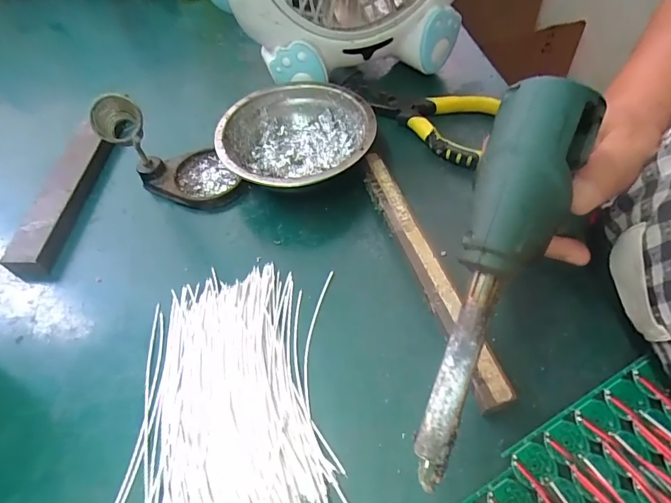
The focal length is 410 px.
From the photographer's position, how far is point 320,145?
34.7cm

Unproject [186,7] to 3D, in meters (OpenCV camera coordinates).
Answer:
(-0.188, -0.309, 0.519)

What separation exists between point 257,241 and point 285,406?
0.426ft

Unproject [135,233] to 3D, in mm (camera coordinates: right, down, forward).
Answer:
(-162, -15, 333)

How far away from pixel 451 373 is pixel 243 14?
0.321 m

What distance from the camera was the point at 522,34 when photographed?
783mm

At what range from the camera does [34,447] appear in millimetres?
241

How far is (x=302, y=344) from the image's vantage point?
0.890 ft

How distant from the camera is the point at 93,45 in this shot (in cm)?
55.1

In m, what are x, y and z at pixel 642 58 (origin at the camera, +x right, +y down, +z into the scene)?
(0.199, -0.125, 0.267)

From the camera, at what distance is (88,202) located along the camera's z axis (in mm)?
352

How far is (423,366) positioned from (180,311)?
165 mm

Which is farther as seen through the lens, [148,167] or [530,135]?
[148,167]

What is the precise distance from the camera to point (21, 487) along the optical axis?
9.04 inches

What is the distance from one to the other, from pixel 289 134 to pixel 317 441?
0.843 feet

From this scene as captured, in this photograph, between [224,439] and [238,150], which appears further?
[238,150]

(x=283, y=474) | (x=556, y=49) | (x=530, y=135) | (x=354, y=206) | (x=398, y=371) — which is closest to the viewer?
(x=530, y=135)

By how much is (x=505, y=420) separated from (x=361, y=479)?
0.287 feet

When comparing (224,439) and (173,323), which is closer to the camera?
(224,439)

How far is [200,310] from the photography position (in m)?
0.278

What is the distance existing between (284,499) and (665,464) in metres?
0.193

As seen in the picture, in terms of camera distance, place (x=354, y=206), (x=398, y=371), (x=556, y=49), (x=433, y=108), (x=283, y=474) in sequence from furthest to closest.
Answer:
(x=556, y=49) > (x=433, y=108) > (x=354, y=206) > (x=398, y=371) > (x=283, y=474)

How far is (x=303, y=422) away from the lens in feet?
0.786
